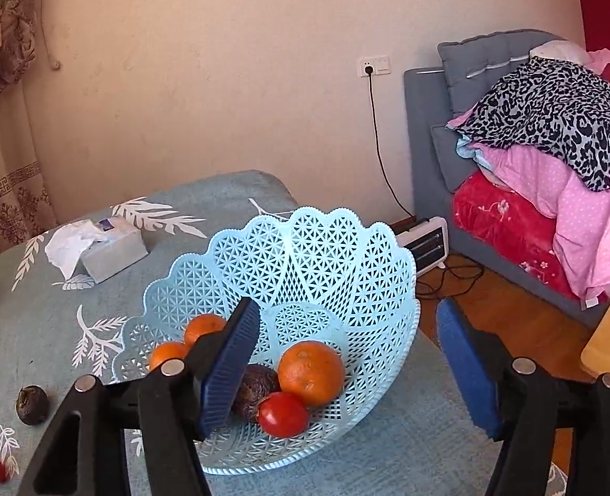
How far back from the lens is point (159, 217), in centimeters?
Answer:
It's 52.0 cm away.
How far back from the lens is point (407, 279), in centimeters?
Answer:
It's 18.2 cm away.
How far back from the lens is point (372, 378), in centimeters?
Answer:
It's 16.6 cm away.
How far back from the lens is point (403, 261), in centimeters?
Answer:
It's 19.0 cm away.
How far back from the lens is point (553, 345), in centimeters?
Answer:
It's 86.2 cm away.
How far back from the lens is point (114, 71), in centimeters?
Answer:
It's 96.6 cm away.
